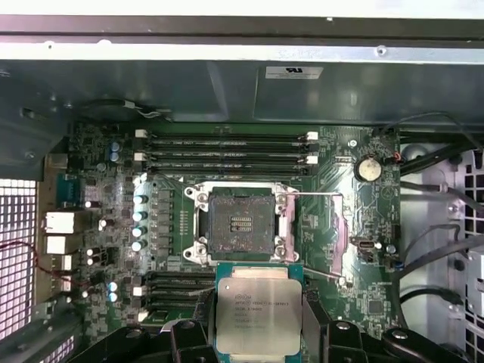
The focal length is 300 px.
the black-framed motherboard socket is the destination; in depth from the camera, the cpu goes farther
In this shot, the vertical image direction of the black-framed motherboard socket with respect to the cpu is up.
